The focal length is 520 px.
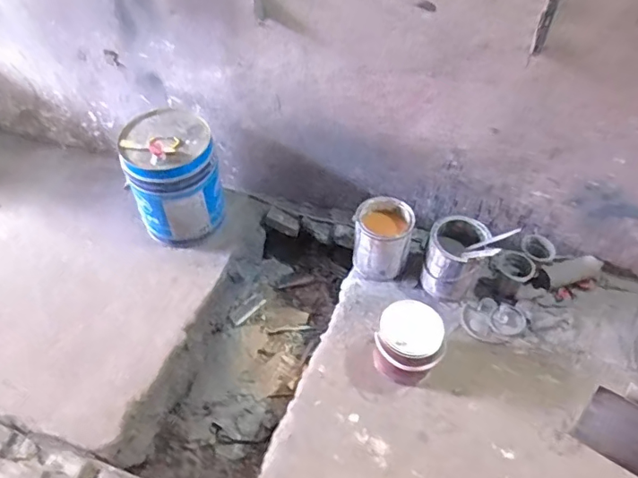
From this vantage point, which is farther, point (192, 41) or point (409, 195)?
point (409, 195)

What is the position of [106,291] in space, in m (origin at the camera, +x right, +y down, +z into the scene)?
(-0.645, 0.159, 1.569)

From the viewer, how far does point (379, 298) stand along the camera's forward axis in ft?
5.122

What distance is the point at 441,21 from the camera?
1192 millimetres

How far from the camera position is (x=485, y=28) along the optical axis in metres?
1.174

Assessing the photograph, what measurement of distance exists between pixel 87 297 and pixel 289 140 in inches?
30.69

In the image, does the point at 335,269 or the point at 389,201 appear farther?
the point at 335,269

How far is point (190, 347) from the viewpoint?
59.33 inches

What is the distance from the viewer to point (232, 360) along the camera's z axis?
1.697 m

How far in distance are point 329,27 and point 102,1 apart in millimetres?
671

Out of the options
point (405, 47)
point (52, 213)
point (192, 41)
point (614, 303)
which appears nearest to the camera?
point (405, 47)

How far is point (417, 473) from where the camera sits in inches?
48.73

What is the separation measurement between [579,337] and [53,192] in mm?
1830

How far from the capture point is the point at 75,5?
1.509 metres

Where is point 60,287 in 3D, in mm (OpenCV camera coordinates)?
(-790, 149, 1583)

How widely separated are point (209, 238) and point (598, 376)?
4.047 feet

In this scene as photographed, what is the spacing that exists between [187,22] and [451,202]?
3.056ft

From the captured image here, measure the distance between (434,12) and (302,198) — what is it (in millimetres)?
793

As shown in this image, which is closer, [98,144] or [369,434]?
[369,434]

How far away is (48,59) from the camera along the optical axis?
5.646 feet

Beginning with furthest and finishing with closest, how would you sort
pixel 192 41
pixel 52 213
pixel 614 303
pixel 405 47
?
1. pixel 52 213
2. pixel 614 303
3. pixel 192 41
4. pixel 405 47

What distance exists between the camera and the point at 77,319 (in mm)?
1523

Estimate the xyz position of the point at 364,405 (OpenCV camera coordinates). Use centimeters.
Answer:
(11.7, 43.3, 134.0)
